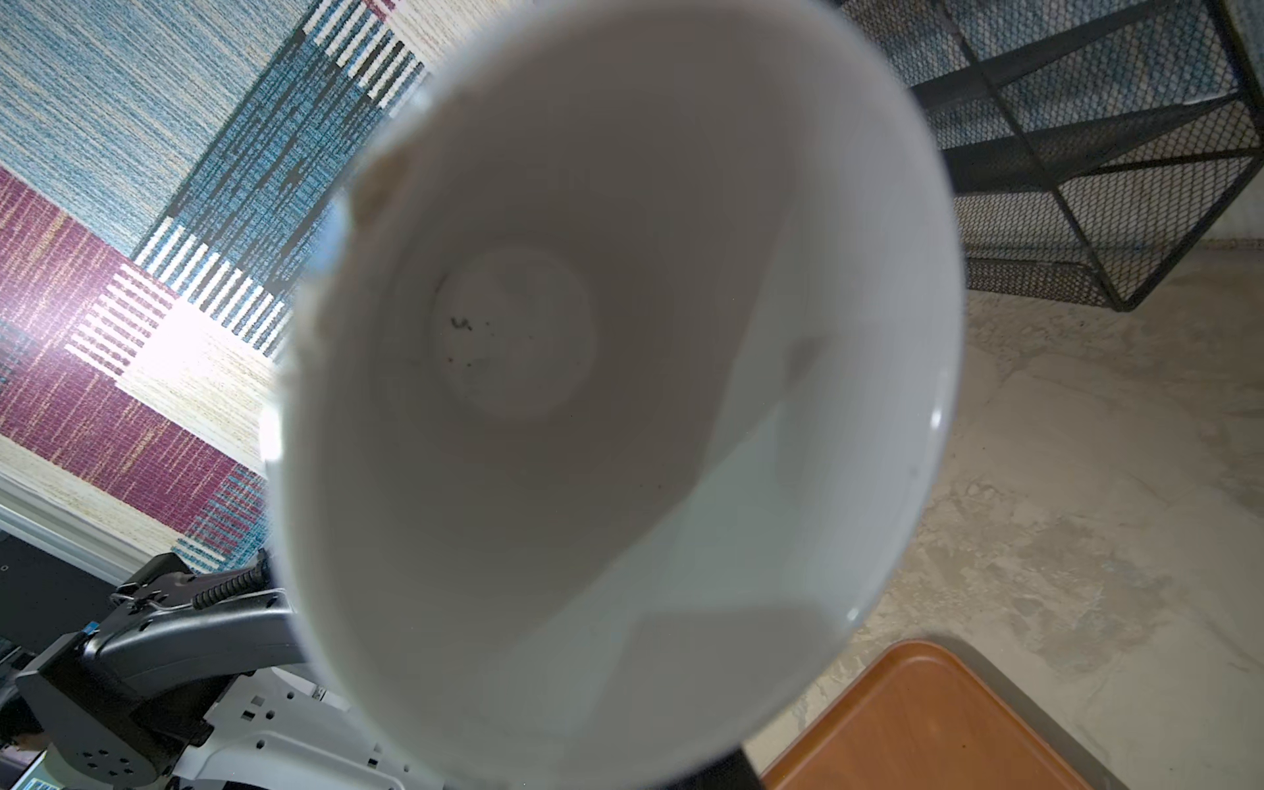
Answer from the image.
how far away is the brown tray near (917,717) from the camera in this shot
roughly 297 millimetres
